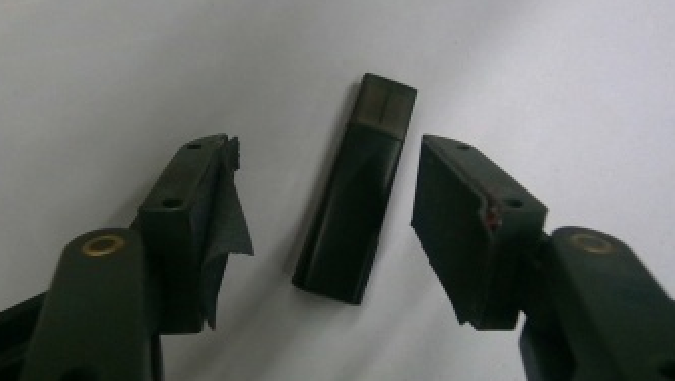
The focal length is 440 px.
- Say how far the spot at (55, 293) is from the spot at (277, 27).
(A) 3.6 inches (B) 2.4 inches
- (A)
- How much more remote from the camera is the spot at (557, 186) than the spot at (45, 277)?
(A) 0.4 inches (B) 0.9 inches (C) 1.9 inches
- (B)
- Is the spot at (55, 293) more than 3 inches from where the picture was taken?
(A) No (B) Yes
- (A)
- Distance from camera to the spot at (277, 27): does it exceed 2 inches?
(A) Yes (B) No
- (A)
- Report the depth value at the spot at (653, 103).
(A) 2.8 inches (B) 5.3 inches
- (B)
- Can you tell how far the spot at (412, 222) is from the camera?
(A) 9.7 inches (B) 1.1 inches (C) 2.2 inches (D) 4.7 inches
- (D)
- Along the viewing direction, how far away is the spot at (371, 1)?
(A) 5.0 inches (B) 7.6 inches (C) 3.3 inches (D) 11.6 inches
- (A)
